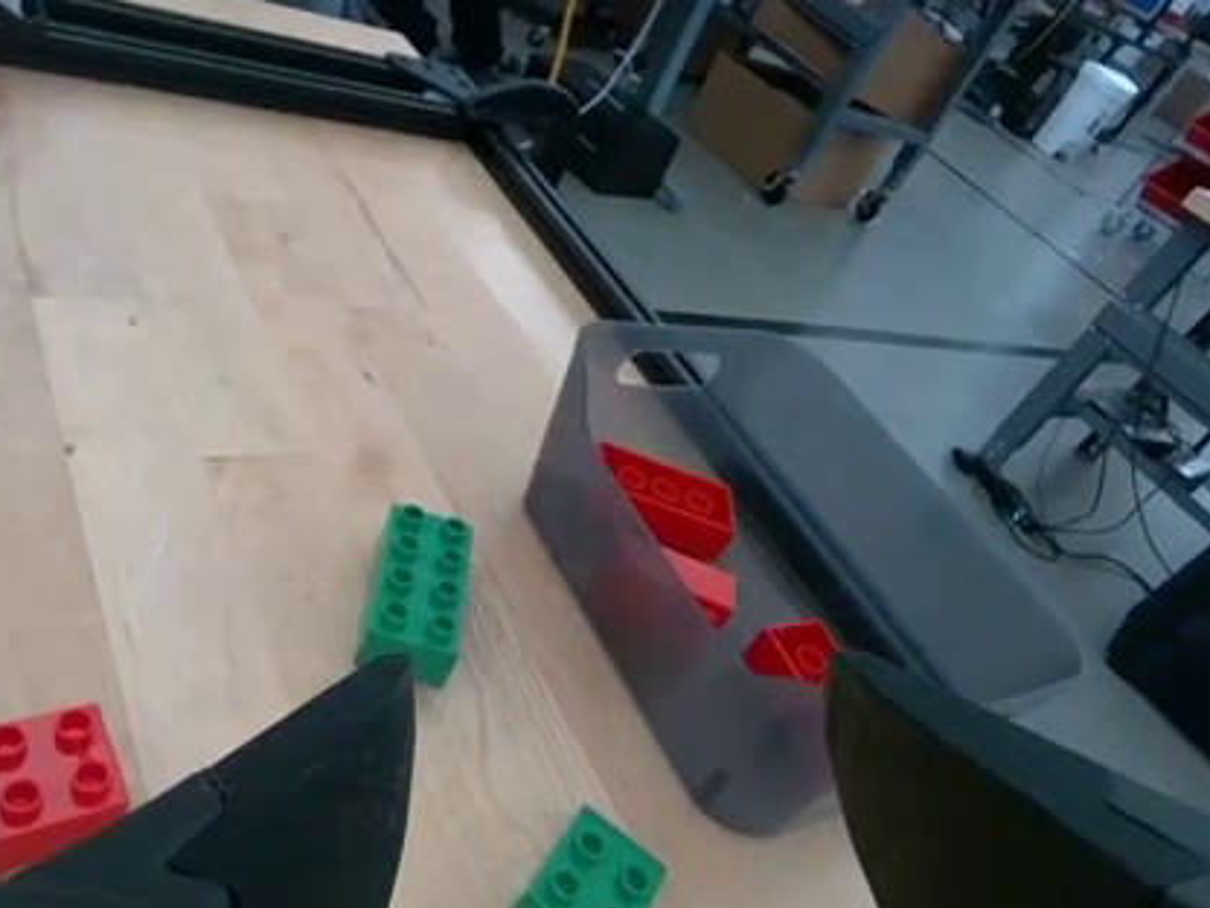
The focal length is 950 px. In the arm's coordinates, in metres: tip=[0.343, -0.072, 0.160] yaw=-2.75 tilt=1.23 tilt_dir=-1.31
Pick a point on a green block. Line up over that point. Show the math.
Green block: pixel (420, 592)
Spot straight below the gripper: below the image
Gap right in the image: about 0.005 m
Gap up in the image: about 0.155 m
Image right, in the arm's axes = (cos(yaw), sin(yaw)) = (cos(-2.75), sin(-2.75)) = (-0.924, -0.382)
Image up, in the arm's axes = (-sin(yaw), cos(yaw)) = (0.382, -0.924)
Move = gap right * image right + gap up * image up = 0.005 * (-0.924, -0.382) + 0.155 * (0.382, -0.924) = (0.055, -0.145) m
New position = tip + move = (0.343, -0.072) + (0.055, -0.145) = (0.398, -0.217) m
Length of the move = sqrt(0.055^2 + (-0.145)^2) = 0.155 m
Lined up before moving (within 0.02 m)? 0.155 >= 0.02, so no
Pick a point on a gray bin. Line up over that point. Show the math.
Gray bin: pixel (871, 554)
Spot straight below the gripper: below the image
Gap right in the image: about 0.194 m
Gap up in the image: about 0.227 m
Image right, in the arm's axes = (cos(yaw), sin(yaw)) = (cos(-2.75), sin(-2.75)) = (-0.924, -0.382)
Image up, in the arm's axes = (-sin(yaw), cos(yaw)) = (0.382, -0.924)
Move = gap right * image right + gap up * image up = 0.194 * (-0.924, -0.382) + 0.227 * (0.382, -0.924) = (-0.093, -0.284) m
New position = tip + move = (0.343, -0.072) + (-0.093, -0.284) = (0.250, -0.356) m
Length of the move = sqrt((-0.093)^2 + (-0.284)^2) = 0.299 m
Lined up before moving (within 0.02 m)? 0.299 >= 0.02, so no
